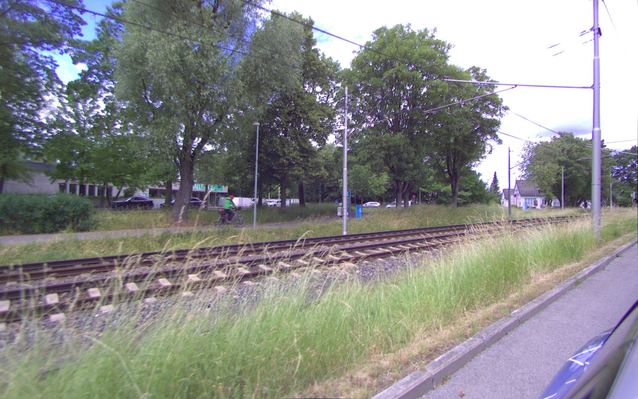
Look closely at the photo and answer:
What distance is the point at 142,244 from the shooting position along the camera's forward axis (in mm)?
14046

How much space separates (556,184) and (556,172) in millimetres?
3006

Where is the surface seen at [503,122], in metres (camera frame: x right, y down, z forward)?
(19.38, -7.24, 33.94)

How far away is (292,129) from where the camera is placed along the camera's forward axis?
25646 mm

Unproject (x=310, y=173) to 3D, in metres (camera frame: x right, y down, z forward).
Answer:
(-0.35, -1.63, 24.84)

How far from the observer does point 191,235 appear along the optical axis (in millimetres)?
15496

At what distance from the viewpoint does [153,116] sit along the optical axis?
18.6 metres

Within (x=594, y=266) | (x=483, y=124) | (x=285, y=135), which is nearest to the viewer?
(x=594, y=266)

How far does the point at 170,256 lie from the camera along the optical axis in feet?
34.9

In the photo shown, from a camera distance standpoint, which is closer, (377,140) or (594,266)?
(594,266)

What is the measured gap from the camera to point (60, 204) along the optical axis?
15976 millimetres

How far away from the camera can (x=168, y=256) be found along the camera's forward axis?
933 centimetres

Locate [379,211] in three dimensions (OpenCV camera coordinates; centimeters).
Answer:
(556, 132, 2825)

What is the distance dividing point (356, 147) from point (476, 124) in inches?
590

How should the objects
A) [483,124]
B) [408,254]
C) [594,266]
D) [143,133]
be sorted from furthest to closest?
1. [483,124]
2. [143,133]
3. [408,254]
4. [594,266]

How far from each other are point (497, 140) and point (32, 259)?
4006 cm

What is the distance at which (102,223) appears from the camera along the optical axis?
56.5 feet

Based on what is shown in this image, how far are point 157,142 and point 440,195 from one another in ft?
189

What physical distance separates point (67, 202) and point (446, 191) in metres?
56.6

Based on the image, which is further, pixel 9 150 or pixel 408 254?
pixel 9 150

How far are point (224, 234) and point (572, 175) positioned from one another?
203 ft

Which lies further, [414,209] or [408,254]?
[414,209]

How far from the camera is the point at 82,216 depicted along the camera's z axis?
656 inches
